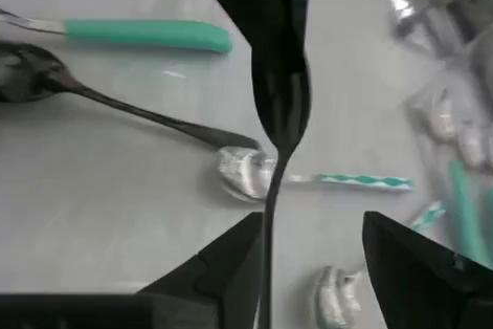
Prompt: Someone who gets it wrong says the teal handle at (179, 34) is on which side of the gripper in the camera view, right or left?
[A] right [B] left
Response: A

Prompt: To close the horizontal gap between the teal handle and the gripper by moving only the gripper, should it be shifted right or left?
[A] right [B] left
Response: B

